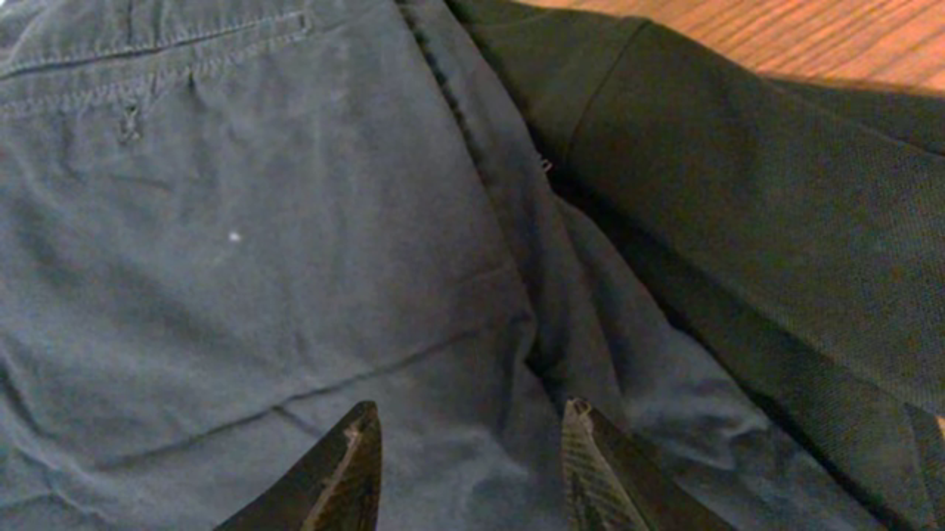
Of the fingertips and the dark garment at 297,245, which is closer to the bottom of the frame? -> the fingertips
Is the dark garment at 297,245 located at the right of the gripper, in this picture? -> no
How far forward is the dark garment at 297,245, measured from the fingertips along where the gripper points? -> roughly 75 millimeters
